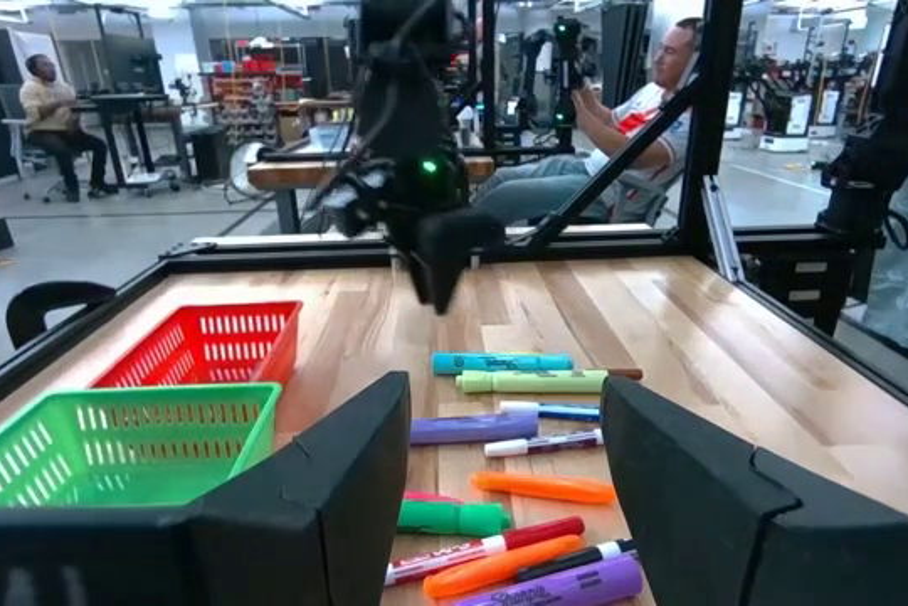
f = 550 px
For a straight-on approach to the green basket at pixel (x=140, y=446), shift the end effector 22.7 centimetres left and 15.2 centimetres down.
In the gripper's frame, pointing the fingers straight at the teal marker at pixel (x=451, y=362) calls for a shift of 2.5 centimetres left and 15.0 centimetres down.
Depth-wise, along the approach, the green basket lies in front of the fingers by 20.7 centimetres.
